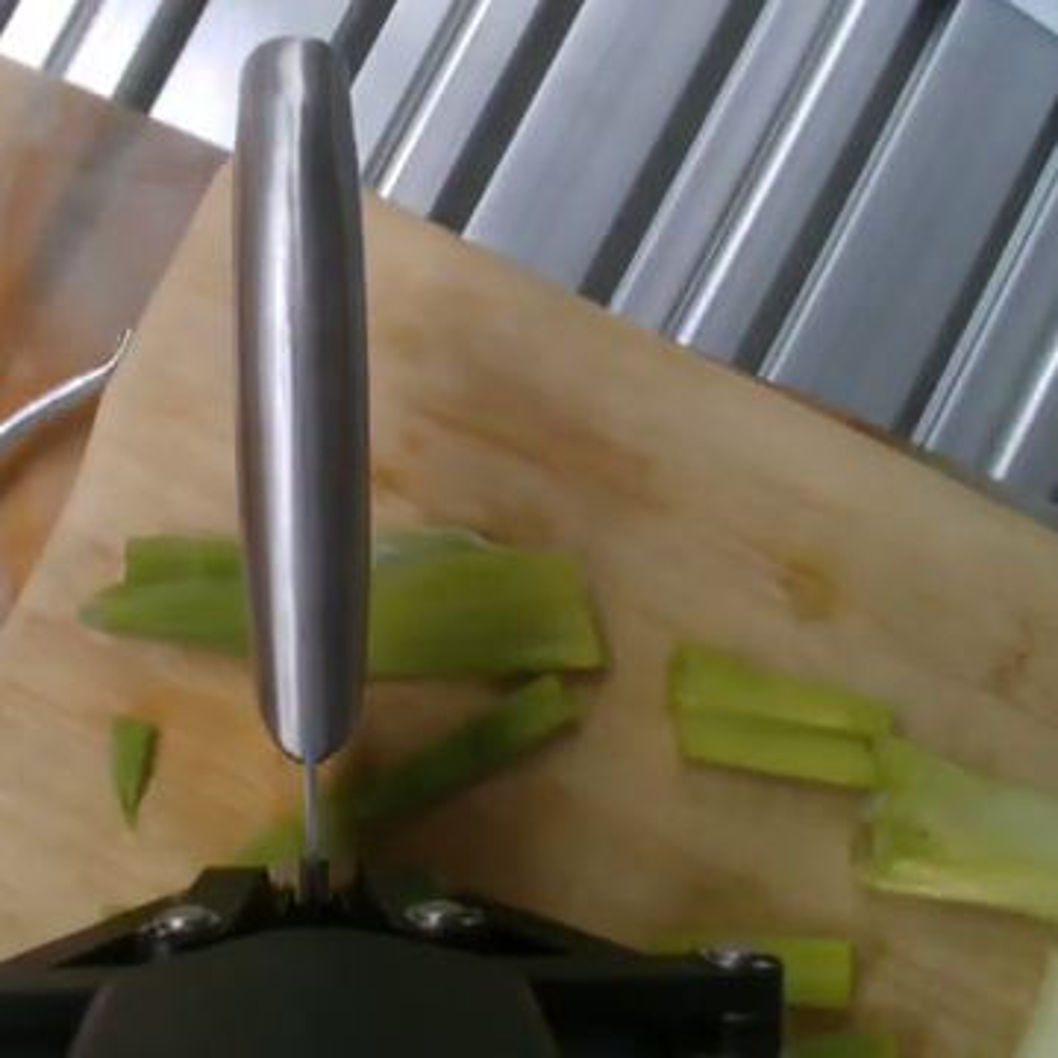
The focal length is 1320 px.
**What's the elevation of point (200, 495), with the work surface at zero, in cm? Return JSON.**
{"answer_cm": 1.8}

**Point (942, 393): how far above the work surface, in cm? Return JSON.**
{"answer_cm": 0.0}

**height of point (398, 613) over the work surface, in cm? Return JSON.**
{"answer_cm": 2.5}

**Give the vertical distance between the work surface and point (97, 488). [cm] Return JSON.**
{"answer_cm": 1.8}

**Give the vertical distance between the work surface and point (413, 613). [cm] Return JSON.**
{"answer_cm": 2.4}

